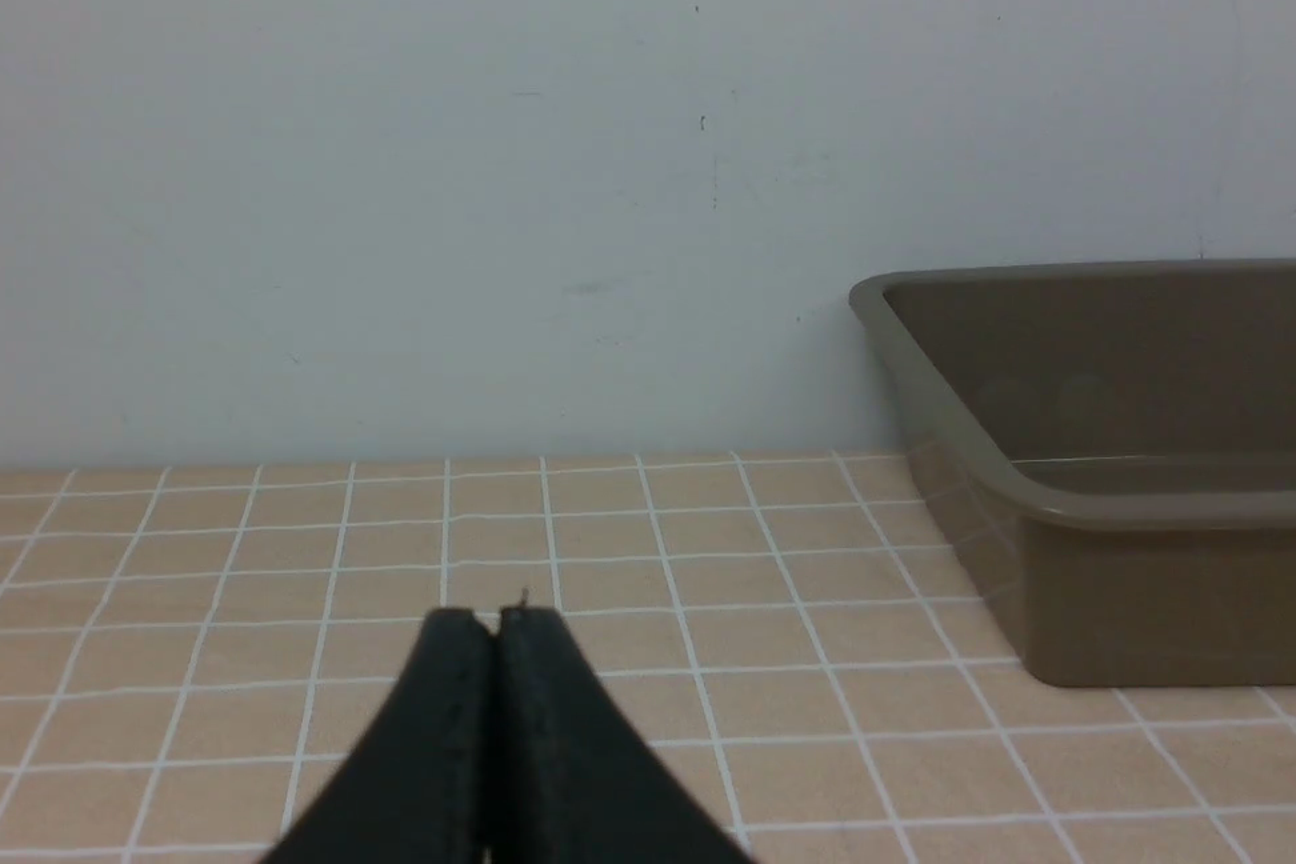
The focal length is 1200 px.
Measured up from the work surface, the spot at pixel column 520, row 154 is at 14.7 centimetres.
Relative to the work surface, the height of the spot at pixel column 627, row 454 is 0.0 centimetres.
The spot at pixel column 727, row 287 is 8.2 centimetres above the work surface.
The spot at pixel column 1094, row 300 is 7.8 centimetres above the work surface.
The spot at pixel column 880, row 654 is 0.0 centimetres above the work surface.
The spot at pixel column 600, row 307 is 7.4 centimetres above the work surface.
